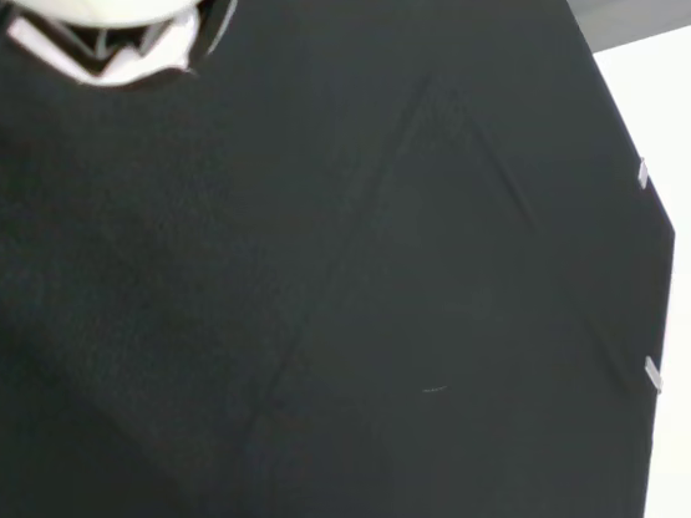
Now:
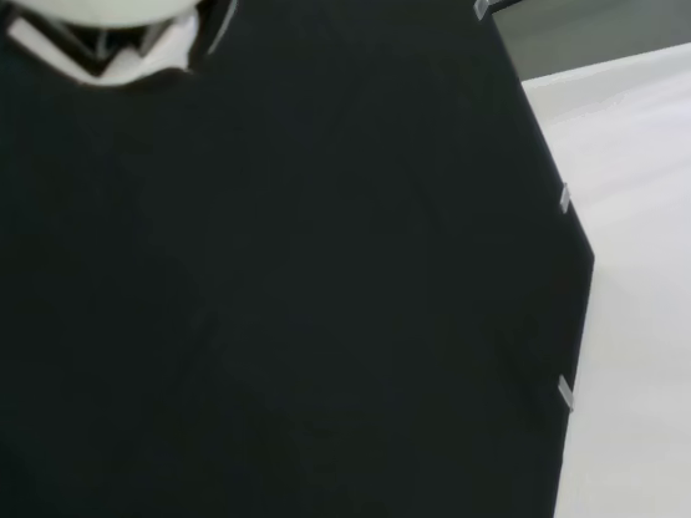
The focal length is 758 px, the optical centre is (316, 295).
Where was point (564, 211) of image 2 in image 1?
[643, 186]
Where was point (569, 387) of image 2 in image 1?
[656, 369]
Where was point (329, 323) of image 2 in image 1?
[419, 309]
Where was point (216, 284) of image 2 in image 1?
[311, 275]
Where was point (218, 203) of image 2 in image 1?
[310, 195]
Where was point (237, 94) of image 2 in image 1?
[322, 86]
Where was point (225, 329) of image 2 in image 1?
[323, 319]
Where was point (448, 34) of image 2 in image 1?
[521, 13]
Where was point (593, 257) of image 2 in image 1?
[673, 232]
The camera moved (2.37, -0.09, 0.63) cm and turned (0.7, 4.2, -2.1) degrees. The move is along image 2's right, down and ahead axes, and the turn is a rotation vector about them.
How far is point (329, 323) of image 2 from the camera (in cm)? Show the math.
Same point in image 1: (419, 309)
Lens distortion: small
Without the rotation = (419, 309) rotated by (-0.7, -4.2, 2.1) degrees = (362, 321)
Disparity in x = 362 − 329 = 33 px
Pixels from centre = 362 − 316 = 46 px
Depth = (focal length × move right − pixels from centre × move ahead) / disparity = (758 × 2.37 − 46 × 0.63) / 33 = (1796.46 − 28.98) / 33 = 1767.48 / 33 = 53.6 cm
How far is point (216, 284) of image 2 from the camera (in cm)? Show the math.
Same point in image 1: (311, 275)
Lens distortion: small
Without the rotation = (311, 275) rotated by (-0.7, -4.2, 2.1) degrees = (256, 283)
Disparity in x = 256 − 216 = 40 px
Pixels from centre = 256 − 316 = -60 px
Depth = (focal length × move right − pixels from centre × move ahead) / disparity = (758 × 2.37 − (-60) × 0.63) / 40 = (1796.46 − (-37.8)) / 40 = 1834.26 / 40 = 45.9 cm
